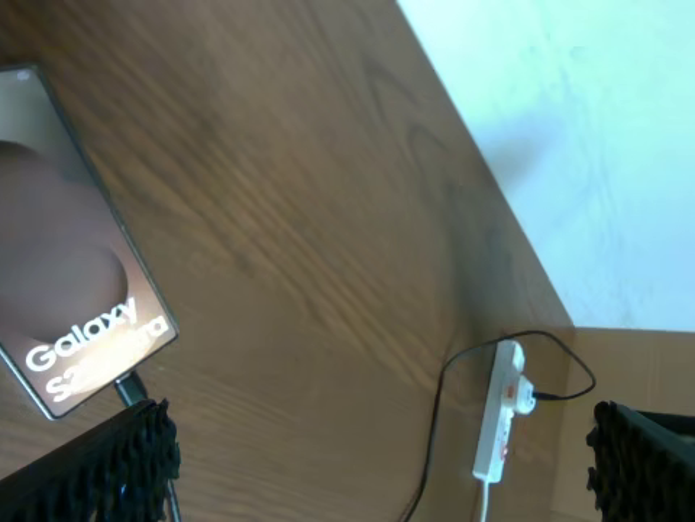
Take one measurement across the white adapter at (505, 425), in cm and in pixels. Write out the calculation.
Actual span ≈ 19.8 cm
Opposite edges: (494, 482), (521, 348)
Span in the image = √((521 − 494)² + (482 − 348)²) = 137 px
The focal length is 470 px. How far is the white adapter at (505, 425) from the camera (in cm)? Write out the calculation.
Depth = focal length × actual span / span in the image = 470 × 19.8 / 137 = 67.9 cm
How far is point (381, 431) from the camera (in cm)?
48.3
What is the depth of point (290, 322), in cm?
38.0
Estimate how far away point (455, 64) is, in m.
0.564
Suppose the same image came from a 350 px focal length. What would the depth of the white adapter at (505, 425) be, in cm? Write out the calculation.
Depth = focal length × actual span / span in the image = 350 × 19.8 / 137 = 50.6 cm
